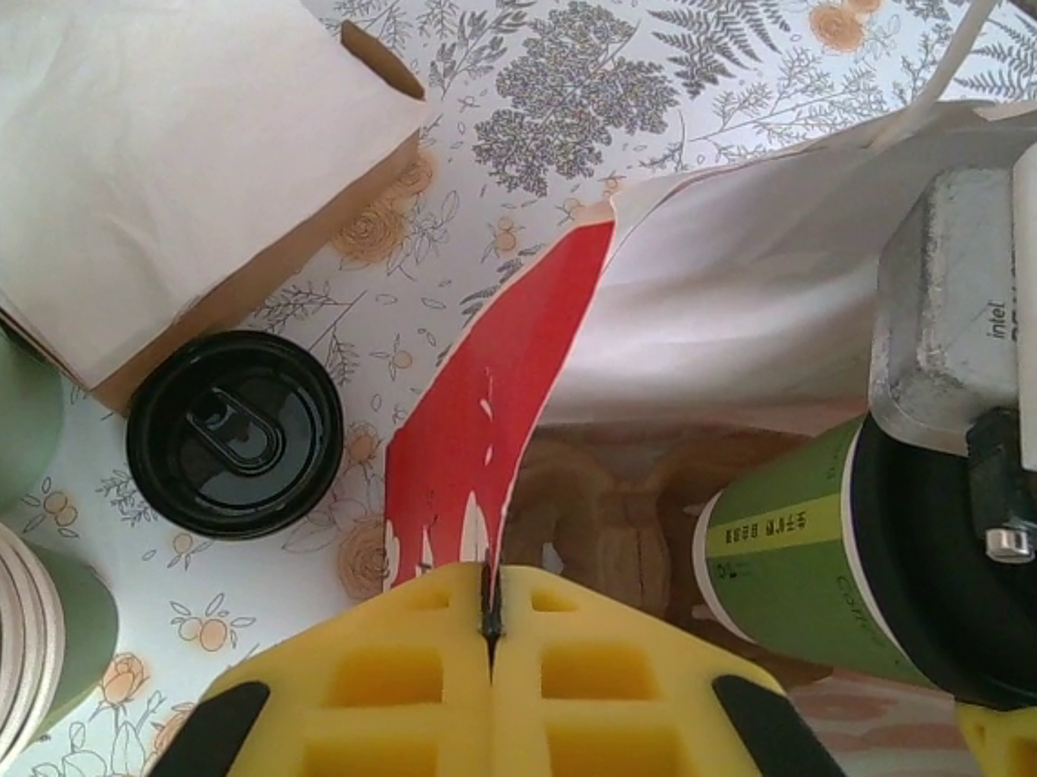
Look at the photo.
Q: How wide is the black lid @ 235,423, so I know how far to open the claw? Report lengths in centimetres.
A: 9.0 cm
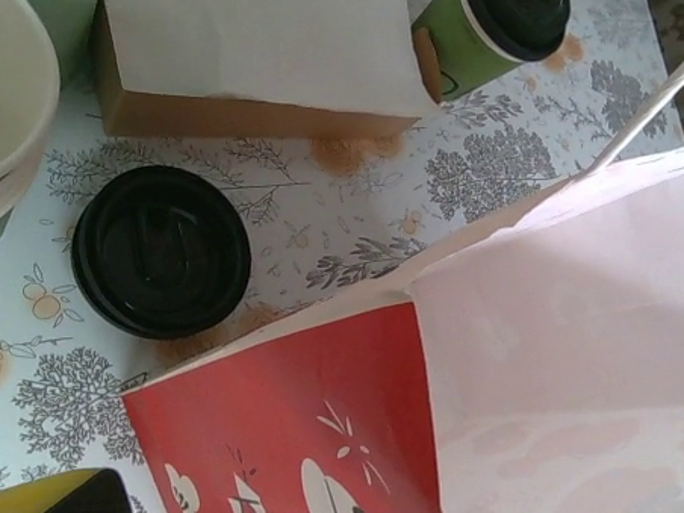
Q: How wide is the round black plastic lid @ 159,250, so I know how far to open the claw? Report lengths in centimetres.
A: 8.9 cm
